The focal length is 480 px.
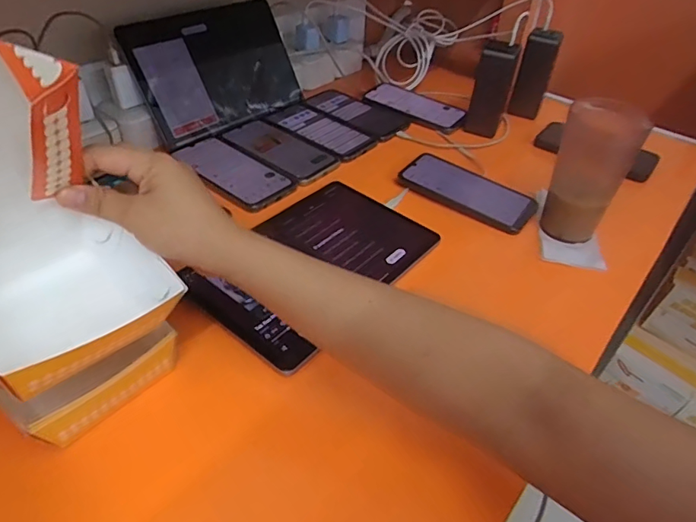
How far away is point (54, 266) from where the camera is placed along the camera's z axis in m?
0.34

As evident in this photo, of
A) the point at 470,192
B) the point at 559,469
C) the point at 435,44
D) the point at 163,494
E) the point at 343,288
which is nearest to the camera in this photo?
the point at 559,469

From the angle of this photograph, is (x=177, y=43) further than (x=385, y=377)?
Yes

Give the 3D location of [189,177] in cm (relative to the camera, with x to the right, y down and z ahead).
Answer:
(-10.9, -5.7, 33.2)

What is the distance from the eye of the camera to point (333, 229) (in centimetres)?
54.0

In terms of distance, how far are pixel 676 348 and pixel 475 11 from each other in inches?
34.89

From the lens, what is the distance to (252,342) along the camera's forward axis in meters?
0.43

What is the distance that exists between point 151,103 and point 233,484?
1.614 feet

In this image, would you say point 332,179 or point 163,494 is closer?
point 163,494

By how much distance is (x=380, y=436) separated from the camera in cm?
38.6

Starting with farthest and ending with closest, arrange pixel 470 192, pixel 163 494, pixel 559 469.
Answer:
pixel 470 192 → pixel 163 494 → pixel 559 469

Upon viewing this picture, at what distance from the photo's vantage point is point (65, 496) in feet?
1.12

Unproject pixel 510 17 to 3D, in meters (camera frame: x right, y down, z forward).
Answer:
(0.277, -0.416, 0.810)

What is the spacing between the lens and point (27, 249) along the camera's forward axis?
0.33m

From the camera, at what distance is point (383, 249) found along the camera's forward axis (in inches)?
20.59

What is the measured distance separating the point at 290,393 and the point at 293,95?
0.55 m

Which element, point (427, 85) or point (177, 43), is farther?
point (427, 85)

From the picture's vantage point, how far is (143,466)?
0.37m

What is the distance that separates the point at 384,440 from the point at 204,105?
0.53m

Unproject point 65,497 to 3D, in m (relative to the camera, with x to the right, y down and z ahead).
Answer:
(-0.196, 0.164, 0.340)

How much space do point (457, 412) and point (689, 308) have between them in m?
1.04

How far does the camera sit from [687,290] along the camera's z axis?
1.07 metres

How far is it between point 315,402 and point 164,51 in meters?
0.51
